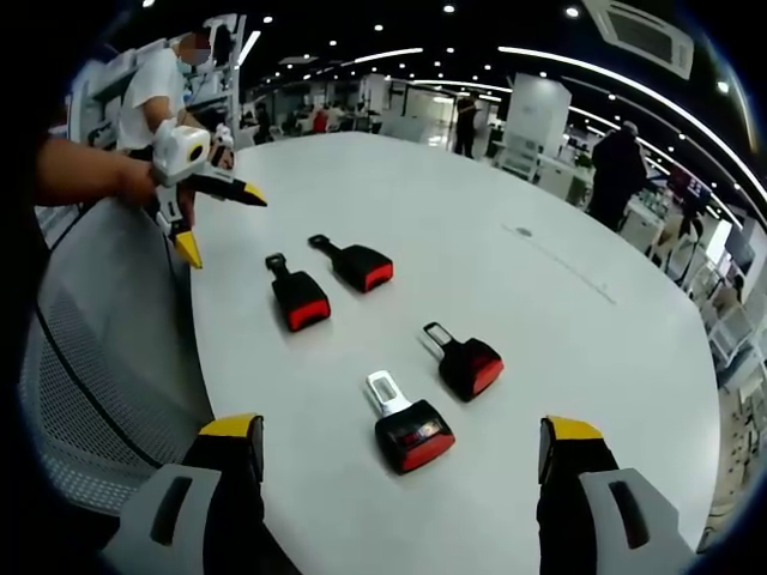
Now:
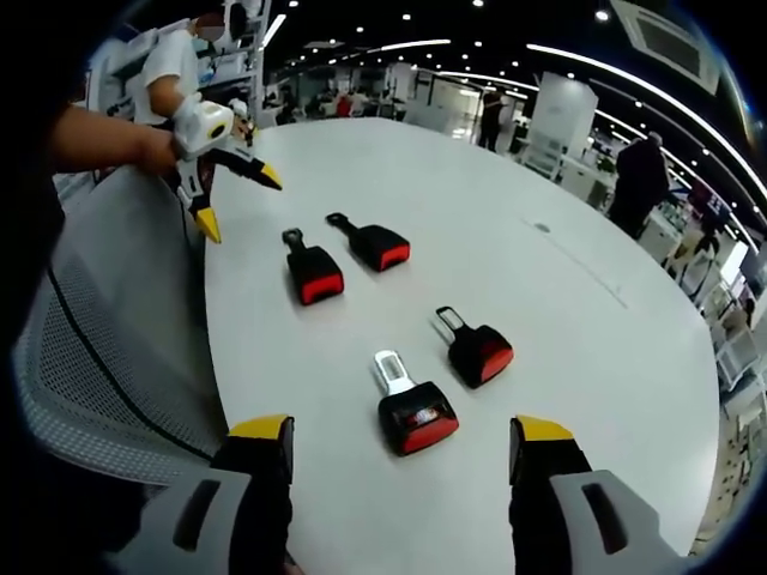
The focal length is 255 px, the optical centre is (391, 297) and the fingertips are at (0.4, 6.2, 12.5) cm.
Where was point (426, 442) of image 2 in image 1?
[423, 459]
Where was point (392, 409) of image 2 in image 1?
[388, 429]
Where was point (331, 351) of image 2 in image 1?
[323, 376]
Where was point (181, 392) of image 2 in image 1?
[179, 426]
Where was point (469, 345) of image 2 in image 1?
[458, 360]
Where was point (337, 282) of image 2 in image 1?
[323, 307]
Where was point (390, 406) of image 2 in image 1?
[385, 427]
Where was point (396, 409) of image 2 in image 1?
[392, 429]
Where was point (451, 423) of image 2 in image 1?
[447, 439]
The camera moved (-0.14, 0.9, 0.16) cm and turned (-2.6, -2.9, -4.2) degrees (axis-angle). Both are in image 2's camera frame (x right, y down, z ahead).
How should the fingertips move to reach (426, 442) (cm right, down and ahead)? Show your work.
Same point in image 1: (423, 459)
Lens distortion: too large to triangulate
Depth ≈ 16.6 cm
Right of the camera ≈ 2.5 cm
Down from the camera ≈ 10.7 cm
From the fingertips = (right, down, depth) - fingertips = (2.5, 10.7, 16.6) - (0.4, 6.2, 12.5) = (2.1, 4.5, 4.1) cm
Between the fingers? no
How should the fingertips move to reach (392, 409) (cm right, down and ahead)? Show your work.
Same point in image 1: (388, 429)
Lens distortion: small
With the camera's turn undone = (388, 429) rotated by (2.6, 2.9, 4.2) degrees = (392, 415)
Disparity in y = 415 - 409 = 6 px, too small to triangulate
Depth ≈ 17.6 cm
Right of the camera ≈ 0.1 cm
Down from the camera ≈ 8.2 cm
From the fingertips = (right, down, depth) - fingertips = (0.1, 8.2, 17.6) - (0.4, 6.2, 12.5) = (-0.3, 2.0, 5.1) cm
Between the fingers? no
